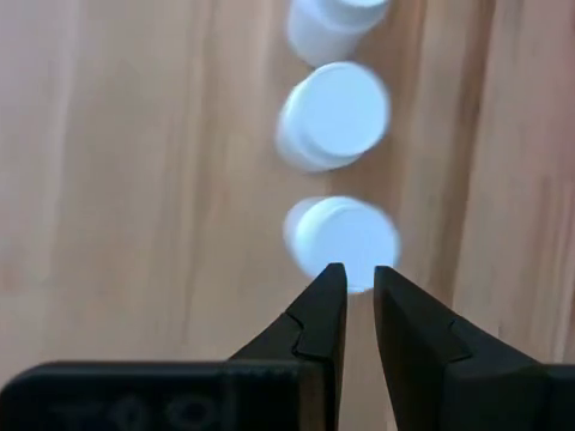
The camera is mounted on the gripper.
Seen from the camera, the point at x=512, y=53 lies at a depth of 23 cm.
Of the point at x=302, y=108 and the point at x=43, y=153, the one farther from the camera is the point at x=43, y=153.
From the viewpoint of this photo, the point at x=90, y=61 is 20 cm away.
Judging by eye, the point at x=195, y=102 is 21 cm from the camera.
